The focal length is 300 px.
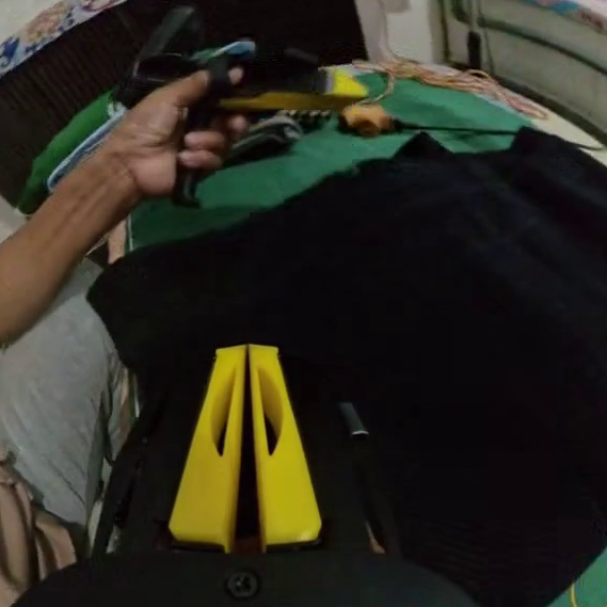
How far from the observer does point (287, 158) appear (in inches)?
23.19

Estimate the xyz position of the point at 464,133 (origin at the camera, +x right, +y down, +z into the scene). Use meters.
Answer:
(0.344, -0.361, 0.548)

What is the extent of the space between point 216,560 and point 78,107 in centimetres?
141.3

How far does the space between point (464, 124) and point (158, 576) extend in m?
0.792

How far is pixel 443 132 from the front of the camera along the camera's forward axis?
564 mm

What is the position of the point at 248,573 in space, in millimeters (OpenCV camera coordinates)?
(-8, 47, 39)

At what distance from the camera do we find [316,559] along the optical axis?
42mm

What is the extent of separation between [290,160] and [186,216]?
0.769 ft

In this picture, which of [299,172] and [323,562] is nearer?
[323,562]

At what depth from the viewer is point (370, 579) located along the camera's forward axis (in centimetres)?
3.9

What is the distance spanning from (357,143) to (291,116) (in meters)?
0.147

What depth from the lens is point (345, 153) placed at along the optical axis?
0.565m

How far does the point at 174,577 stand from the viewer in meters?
0.035

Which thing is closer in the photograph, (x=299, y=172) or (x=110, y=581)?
(x=110, y=581)

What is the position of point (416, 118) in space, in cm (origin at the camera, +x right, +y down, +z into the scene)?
(26.6, -42.2, 61.2)

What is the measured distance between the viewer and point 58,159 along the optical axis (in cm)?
52.1

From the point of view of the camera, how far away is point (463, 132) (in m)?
0.552

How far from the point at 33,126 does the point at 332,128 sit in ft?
3.791

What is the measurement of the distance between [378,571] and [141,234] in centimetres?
64.6

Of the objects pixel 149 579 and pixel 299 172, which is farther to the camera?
pixel 299 172

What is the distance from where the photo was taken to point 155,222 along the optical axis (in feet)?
1.835
